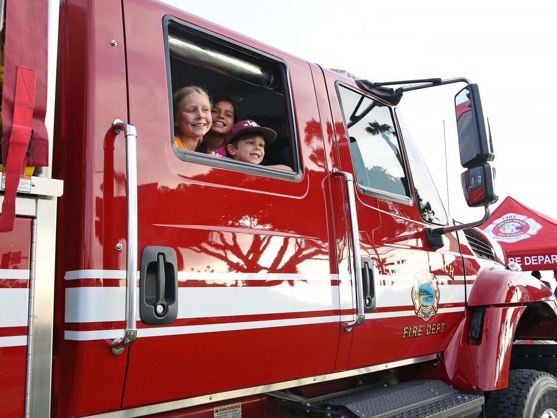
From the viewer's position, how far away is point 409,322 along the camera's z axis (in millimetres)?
2861

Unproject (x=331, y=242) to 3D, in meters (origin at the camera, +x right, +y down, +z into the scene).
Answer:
(0.25, 0.16, 2.46)

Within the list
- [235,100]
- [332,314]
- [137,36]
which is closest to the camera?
[137,36]

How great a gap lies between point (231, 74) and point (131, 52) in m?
0.79

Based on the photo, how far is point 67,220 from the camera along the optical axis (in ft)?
5.68

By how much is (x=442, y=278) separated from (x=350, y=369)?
959 millimetres

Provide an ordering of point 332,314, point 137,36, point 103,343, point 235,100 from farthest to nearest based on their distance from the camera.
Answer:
1. point 235,100
2. point 332,314
3. point 137,36
4. point 103,343

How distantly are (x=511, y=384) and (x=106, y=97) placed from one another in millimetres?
3054

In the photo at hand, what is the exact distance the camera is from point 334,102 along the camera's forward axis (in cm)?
283

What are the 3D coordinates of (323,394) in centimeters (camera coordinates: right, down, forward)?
(24, 100, 276)

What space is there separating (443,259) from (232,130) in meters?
1.54

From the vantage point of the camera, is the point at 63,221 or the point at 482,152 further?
the point at 482,152

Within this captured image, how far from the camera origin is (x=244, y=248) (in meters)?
2.07

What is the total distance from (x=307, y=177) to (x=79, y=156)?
3.57 feet

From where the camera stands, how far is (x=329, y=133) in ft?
8.86

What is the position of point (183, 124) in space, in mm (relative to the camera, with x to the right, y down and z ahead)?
(-432, -386, 2328)

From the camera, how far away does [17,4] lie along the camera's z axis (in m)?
1.57

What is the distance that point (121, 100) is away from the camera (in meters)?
1.85

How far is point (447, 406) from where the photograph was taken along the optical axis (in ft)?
9.08

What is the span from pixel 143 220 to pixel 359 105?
5.72 ft

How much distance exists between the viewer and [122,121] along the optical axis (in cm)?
184

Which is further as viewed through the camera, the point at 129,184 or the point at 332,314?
the point at 332,314

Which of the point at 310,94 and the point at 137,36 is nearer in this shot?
the point at 137,36
